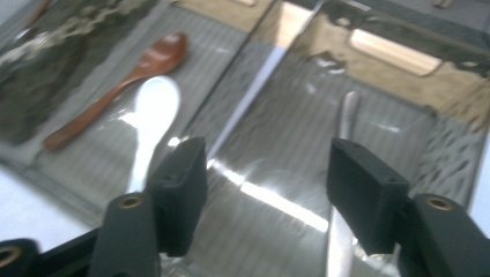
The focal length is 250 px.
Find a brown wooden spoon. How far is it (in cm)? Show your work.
Pixel: (164, 54)
Opposite edges: (53, 151), (186, 36)
Size in the image = sqrt((186 - 53)**2 + (151 - 36)**2) = 176 px
Physical size ~ 17.8 cm
Distance from the camera = focal length * physical size / size in the image = 250 * 17.8 / 176 = 25.3 cm
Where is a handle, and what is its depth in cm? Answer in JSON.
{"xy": [58, 140], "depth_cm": 24.3}
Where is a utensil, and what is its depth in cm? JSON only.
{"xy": [158, 95], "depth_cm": 24.8}
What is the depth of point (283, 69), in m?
0.23
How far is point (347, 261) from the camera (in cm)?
20.8
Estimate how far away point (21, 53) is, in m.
0.21
